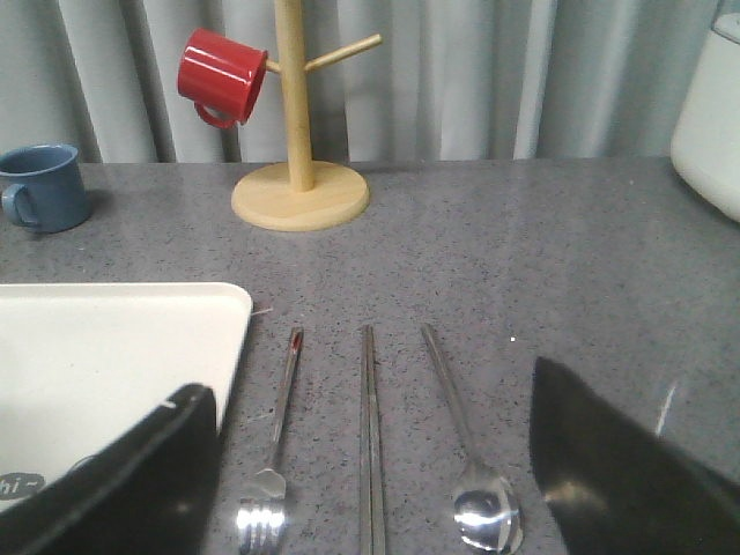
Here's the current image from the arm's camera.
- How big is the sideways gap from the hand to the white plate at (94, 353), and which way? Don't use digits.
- twenty centimetres to the left
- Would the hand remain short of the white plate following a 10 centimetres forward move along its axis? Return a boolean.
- true
